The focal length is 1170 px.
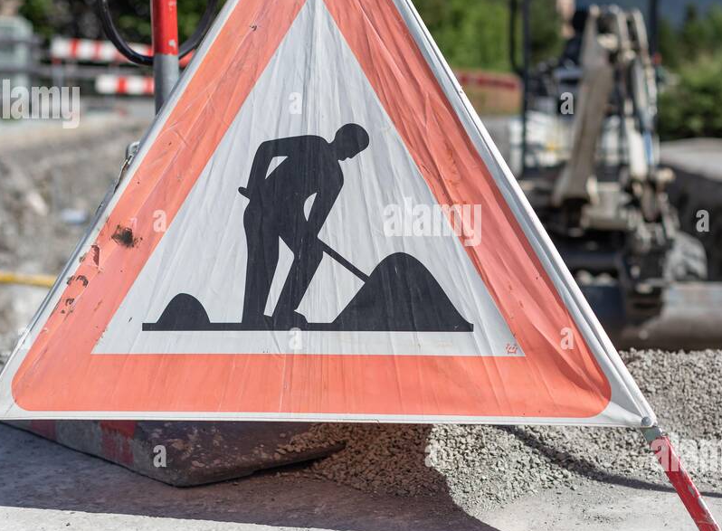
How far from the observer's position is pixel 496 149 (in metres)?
3.17

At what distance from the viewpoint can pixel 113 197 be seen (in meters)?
3.32

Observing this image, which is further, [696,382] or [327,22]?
[696,382]

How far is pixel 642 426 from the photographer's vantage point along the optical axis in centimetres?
292

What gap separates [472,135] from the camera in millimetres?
3180

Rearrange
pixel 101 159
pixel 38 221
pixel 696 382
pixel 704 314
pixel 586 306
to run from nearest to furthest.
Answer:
pixel 586 306 < pixel 696 382 < pixel 704 314 < pixel 38 221 < pixel 101 159

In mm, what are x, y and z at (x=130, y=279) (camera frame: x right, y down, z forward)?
(-636, 38, 3287)

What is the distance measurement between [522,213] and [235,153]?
83 centimetres

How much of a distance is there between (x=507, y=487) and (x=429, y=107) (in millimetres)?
1132

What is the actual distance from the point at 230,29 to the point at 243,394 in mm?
1058

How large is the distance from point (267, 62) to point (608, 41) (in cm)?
562

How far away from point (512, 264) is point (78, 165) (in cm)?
1122

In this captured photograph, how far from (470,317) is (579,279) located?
7.10 metres

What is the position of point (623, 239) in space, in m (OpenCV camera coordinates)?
(2.31, -0.23, 10.17)

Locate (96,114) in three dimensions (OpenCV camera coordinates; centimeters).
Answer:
(-428, -245, 1929)

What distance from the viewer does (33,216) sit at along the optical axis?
11.8m

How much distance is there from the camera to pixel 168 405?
3149mm

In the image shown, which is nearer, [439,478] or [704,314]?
[439,478]

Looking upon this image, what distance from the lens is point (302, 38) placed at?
132 inches

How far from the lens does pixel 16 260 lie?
10724 mm

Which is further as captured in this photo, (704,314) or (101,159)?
(101,159)

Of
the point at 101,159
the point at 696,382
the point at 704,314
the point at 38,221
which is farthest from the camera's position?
the point at 101,159

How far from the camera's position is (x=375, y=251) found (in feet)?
10.5
